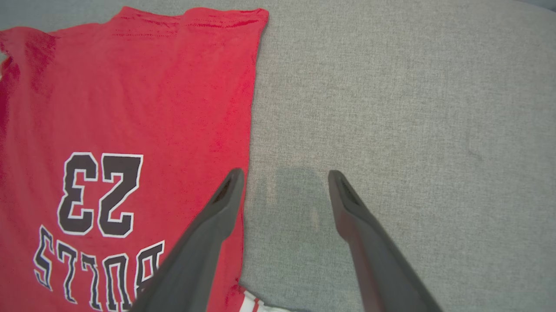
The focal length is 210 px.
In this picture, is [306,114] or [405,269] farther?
[306,114]

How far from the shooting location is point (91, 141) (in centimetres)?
20.3

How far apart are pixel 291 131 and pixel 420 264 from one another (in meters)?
0.157

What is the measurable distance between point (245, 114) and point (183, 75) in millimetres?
73

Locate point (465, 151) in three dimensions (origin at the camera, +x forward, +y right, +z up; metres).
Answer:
(0.182, 0.166, 0.004)

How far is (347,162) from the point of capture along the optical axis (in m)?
0.186

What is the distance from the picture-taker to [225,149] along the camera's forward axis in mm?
193

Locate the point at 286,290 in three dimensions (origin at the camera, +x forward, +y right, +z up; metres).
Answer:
(0.178, 0.007, -0.115)

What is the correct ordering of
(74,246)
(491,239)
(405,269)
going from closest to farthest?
(405,269)
(491,239)
(74,246)

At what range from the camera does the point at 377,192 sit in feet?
0.597

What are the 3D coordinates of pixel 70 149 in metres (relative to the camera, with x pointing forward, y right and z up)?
(0.204, -0.207, 0.006)

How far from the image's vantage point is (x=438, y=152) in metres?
0.183

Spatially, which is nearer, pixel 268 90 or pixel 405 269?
pixel 405 269

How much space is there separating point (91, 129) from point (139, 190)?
82 millimetres

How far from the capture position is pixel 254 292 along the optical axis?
0.591 ft

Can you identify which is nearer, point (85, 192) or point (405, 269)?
point (405, 269)

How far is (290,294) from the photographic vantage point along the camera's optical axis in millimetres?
178

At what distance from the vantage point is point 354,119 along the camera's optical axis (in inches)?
7.50

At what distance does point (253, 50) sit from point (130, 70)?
0.124m

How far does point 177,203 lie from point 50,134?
0.158m

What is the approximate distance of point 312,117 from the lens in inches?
7.58

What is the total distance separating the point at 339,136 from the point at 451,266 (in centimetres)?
14.6

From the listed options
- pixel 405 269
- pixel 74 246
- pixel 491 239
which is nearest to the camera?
pixel 405 269
